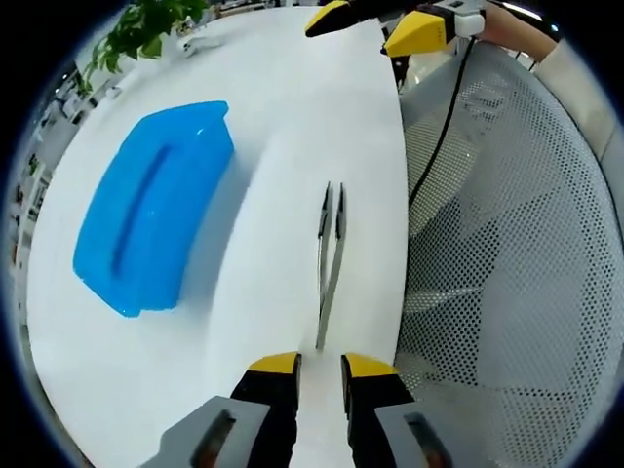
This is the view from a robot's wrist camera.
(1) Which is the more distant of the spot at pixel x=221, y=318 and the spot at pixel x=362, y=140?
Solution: the spot at pixel x=362, y=140
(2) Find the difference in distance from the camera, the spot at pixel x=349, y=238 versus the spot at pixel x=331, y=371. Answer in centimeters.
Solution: about 2.4 centimeters
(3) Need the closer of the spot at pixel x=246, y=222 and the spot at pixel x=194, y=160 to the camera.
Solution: the spot at pixel x=194, y=160
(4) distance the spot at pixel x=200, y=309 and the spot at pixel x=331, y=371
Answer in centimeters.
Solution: about 10.4 centimeters
